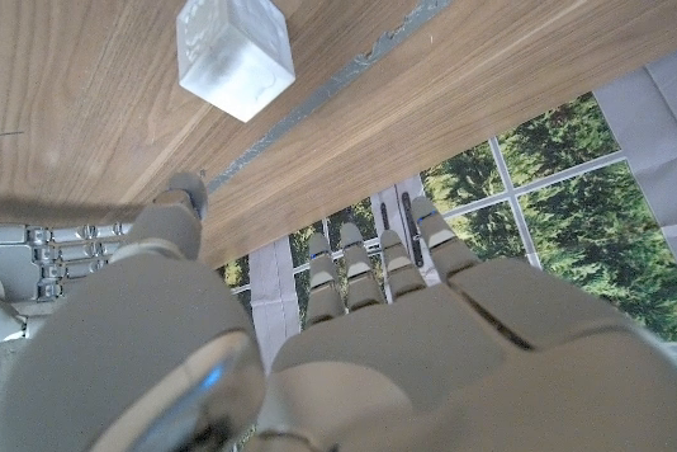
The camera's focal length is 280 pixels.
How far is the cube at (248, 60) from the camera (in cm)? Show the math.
True size ≈ 7.3 cm
Edges: (178, 60), (292, 60)
Size in pixels = 292 − 178 = 114 px
Distance from the camera = focal length × true size / size in pixels = 280 × 7.3 / 114 = 17.9 cm
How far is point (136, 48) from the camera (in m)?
0.208
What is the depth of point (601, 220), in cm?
33.7
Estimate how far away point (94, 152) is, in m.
0.301
